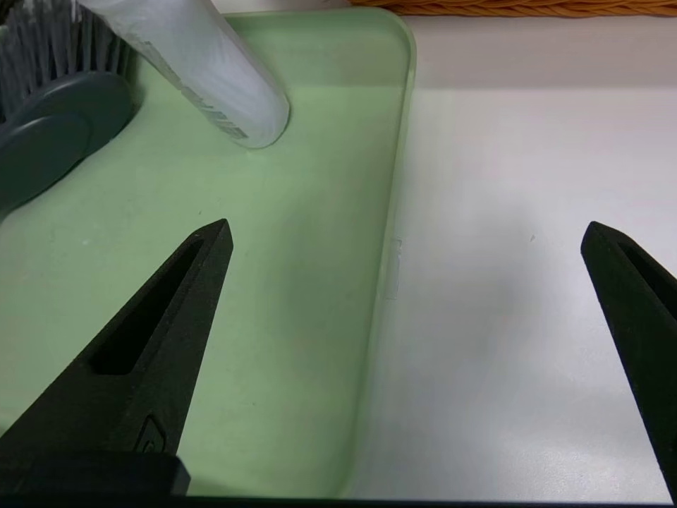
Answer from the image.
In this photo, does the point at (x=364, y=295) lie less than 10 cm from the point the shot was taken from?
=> no
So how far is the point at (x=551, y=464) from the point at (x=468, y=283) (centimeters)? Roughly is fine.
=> 9 cm
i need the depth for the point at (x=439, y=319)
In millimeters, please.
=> 217 mm
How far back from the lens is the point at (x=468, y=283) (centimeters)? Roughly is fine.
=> 22 cm
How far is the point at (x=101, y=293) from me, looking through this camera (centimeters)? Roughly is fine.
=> 28 cm
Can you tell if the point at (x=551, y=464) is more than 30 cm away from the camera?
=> no
